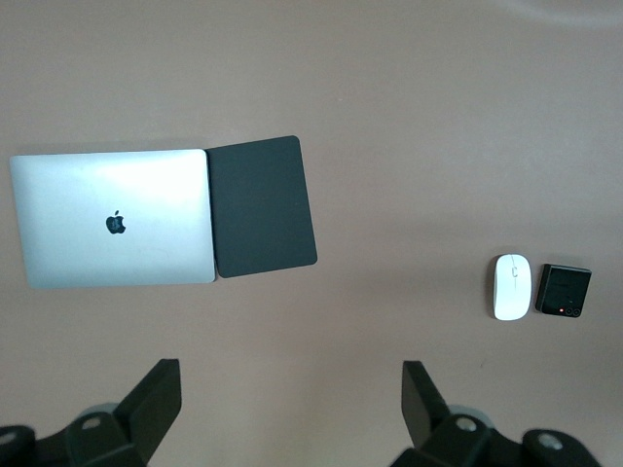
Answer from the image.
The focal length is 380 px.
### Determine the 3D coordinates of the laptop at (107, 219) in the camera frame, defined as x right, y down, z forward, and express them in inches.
(-12.8, -1.1, 23.1)

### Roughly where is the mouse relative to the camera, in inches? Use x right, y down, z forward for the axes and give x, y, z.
(12.7, 2.7, 24.0)

